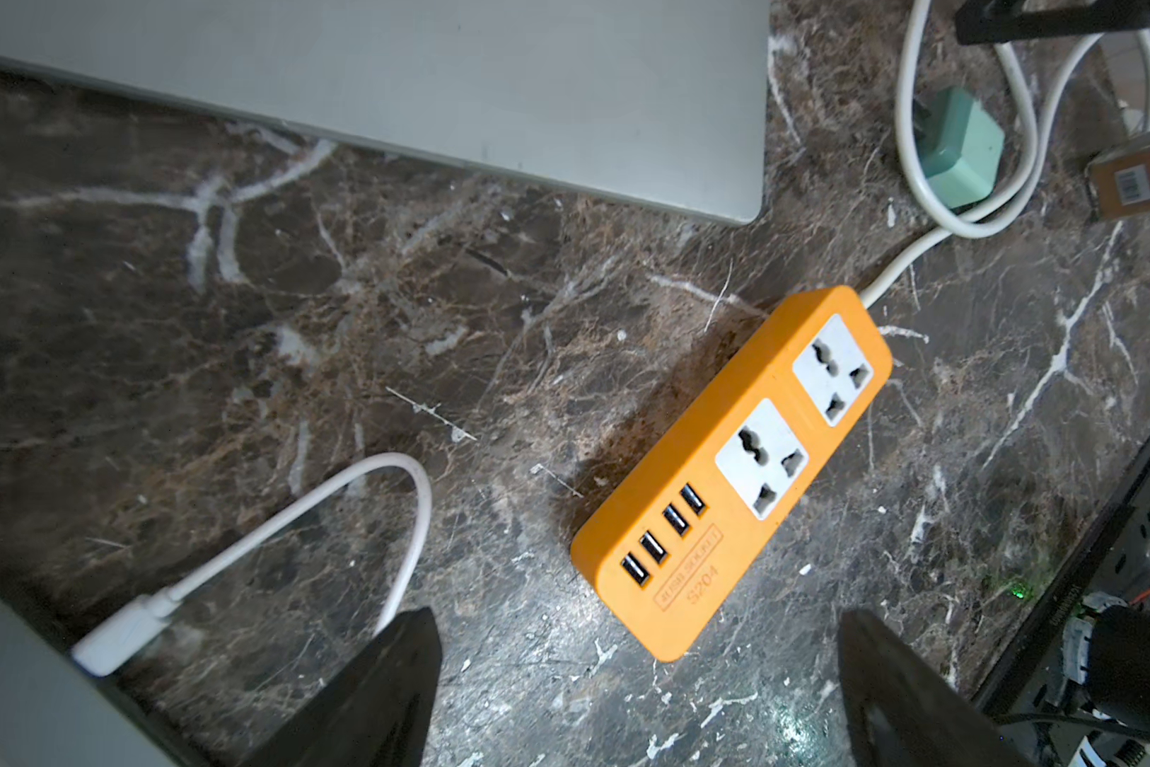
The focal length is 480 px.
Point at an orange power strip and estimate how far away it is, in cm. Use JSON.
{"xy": [684, 524], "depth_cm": 17.5}
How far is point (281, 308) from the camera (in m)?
0.15
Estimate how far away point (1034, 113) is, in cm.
31.2
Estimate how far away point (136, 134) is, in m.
0.14
